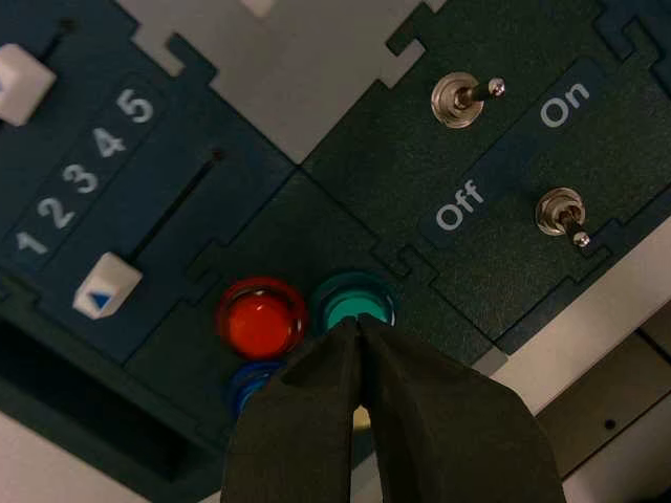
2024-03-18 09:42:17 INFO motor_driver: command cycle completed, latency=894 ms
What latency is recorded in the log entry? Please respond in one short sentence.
The recorded latency is 894 ms.
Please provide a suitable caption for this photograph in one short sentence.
A dark gripper is positioned over a panel of assorted controls.
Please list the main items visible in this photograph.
Toggle switches, sliders, round buttons, printed labels, gripper fingers
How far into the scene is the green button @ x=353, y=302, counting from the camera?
15.7 centimetres
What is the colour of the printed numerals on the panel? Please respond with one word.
White
